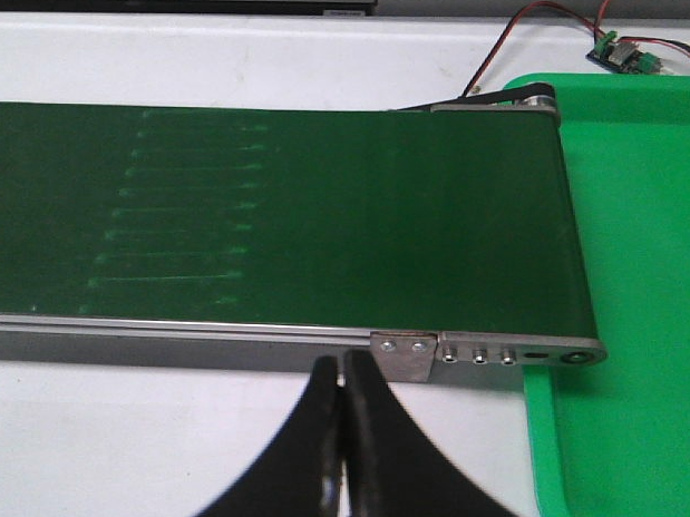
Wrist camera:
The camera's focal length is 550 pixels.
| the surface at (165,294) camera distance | 29 cm |
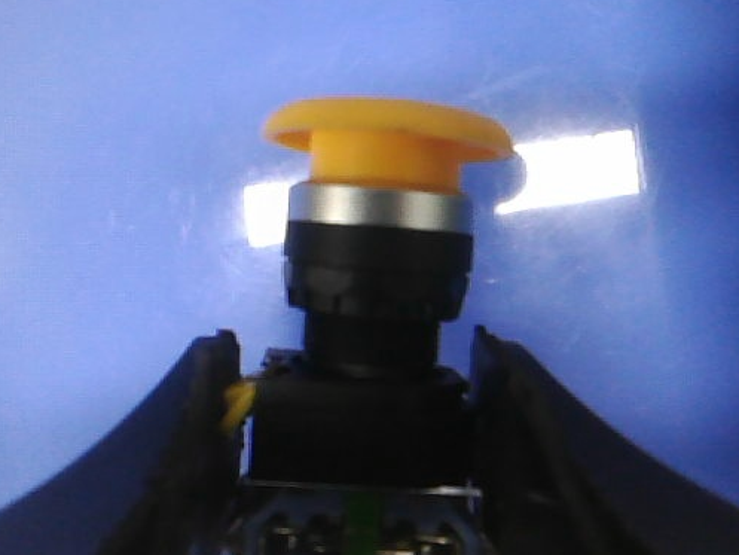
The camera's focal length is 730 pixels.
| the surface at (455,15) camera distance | 15 cm |
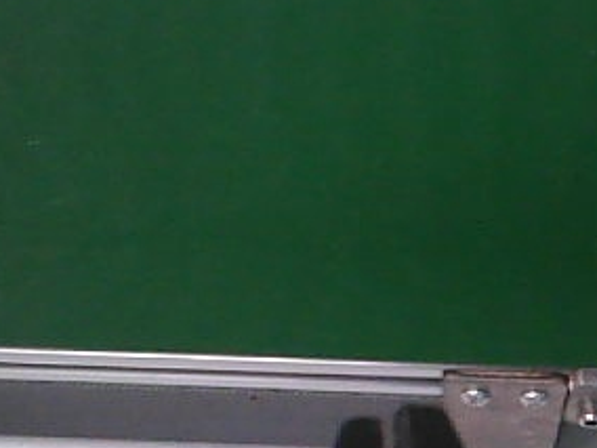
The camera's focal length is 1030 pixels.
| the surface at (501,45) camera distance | 33 cm |
